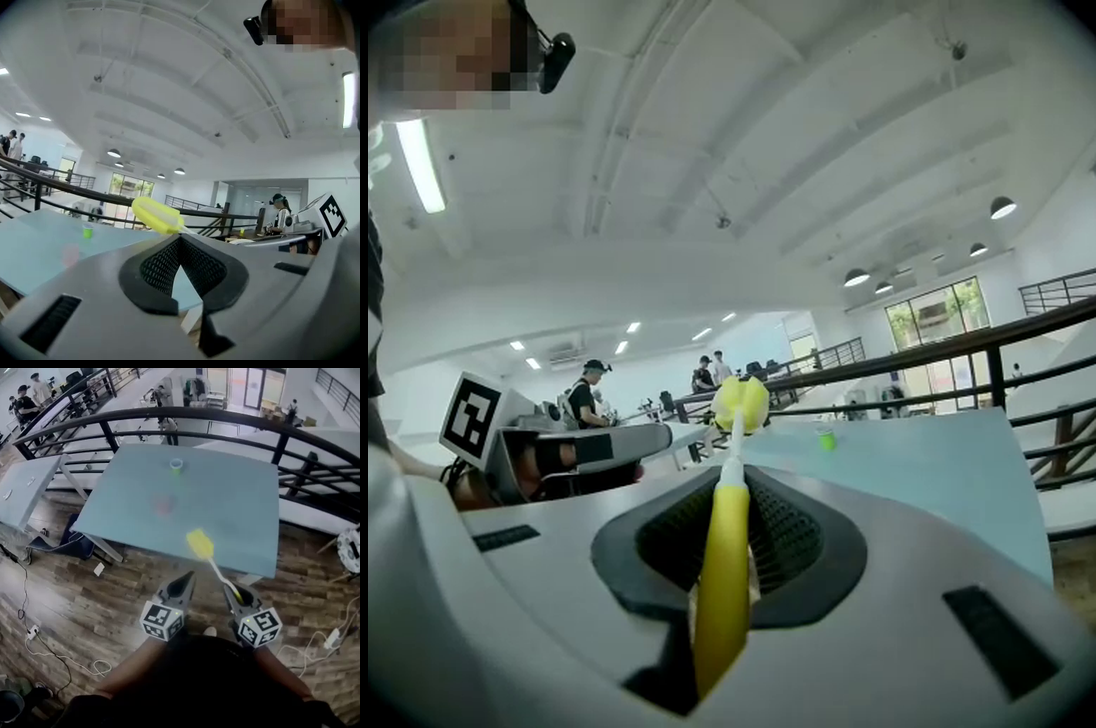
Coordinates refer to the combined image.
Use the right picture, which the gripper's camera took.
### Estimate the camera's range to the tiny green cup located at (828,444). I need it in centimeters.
Approximately 76.6 centimeters

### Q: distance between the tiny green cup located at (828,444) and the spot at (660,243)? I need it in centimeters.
Approximately 342.5 centimeters

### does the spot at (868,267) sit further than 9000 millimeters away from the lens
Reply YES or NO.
NO

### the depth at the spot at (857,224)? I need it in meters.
Approximately 3.489 meters

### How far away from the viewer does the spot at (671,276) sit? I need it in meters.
Approximately 3.010 meters

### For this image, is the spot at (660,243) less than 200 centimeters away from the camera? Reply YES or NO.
NO

